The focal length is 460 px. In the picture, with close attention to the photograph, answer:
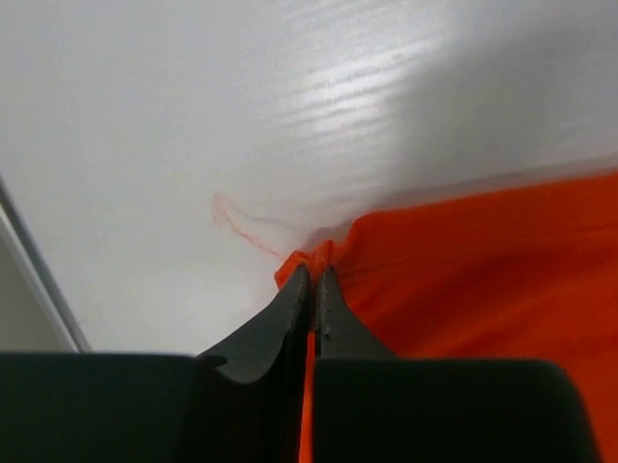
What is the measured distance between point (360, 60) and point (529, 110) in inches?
1.94

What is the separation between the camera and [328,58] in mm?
135

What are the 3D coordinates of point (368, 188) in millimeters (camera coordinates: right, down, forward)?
(19, -14, 147)

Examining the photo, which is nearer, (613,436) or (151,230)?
(613,436)

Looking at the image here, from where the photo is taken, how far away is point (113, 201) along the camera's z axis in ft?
0.615

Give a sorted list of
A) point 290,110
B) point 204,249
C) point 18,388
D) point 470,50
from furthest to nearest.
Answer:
point 204,249, point 290,110, point 470,50, point 18,388

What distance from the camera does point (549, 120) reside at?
121 mm

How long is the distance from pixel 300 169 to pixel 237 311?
6.8cm

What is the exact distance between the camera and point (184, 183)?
17.2cm

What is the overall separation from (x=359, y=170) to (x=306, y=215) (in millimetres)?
25

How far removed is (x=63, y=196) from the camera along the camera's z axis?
0.196 m

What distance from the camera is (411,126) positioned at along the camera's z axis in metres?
0.135

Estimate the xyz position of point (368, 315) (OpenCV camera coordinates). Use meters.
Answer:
(0.020, 0.028, 0.152)

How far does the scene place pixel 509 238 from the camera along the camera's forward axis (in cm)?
12.8

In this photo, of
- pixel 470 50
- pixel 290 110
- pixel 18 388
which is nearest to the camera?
pixel 18 388

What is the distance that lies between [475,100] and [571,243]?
0.157ft

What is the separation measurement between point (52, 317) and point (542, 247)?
230 mm

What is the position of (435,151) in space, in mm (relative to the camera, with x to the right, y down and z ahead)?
(38, -24, 135)

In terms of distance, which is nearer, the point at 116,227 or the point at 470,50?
the point at 470,50

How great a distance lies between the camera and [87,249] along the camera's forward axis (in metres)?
0.203

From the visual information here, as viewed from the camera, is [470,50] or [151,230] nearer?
[470,50]

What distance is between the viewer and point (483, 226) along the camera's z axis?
130 millimetres
